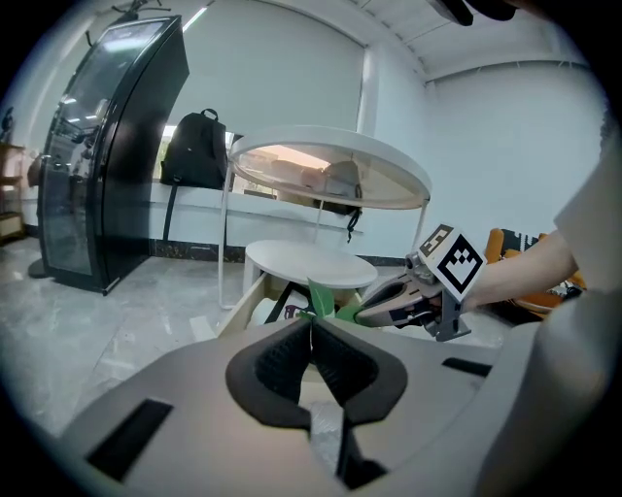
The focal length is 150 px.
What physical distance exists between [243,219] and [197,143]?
0.497 m

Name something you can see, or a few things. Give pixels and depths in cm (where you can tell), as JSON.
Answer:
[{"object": "sprig", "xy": [322, 295]}, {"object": "tall black cabinet", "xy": [117, 156]}, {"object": "drawer", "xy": [243, 303], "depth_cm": 23.1}, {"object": "backpack", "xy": [197, 148], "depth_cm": 56.8}]

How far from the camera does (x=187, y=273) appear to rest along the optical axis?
0.563 m

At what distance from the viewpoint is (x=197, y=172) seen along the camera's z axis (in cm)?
58.3

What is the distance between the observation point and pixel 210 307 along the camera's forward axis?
0.410m

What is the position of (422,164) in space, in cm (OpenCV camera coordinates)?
(128.9, -93.6, 134.5)

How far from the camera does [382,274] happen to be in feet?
3.872

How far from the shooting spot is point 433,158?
137.6cm

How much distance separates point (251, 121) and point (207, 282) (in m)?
1.048

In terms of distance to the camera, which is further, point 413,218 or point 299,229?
point 413,218

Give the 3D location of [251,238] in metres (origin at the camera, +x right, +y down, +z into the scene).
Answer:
(-0.347, -0.038, 0.816)

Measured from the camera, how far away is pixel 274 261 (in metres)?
0.385

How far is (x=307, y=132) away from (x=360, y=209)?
96.1cm

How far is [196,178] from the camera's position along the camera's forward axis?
0.585 m

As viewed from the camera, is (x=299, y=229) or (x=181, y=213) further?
(x=299, y=229)

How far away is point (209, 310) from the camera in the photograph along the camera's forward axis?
0.395m

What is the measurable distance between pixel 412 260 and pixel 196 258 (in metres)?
0.946

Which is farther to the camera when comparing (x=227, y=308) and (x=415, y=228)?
(x=415, y=228)
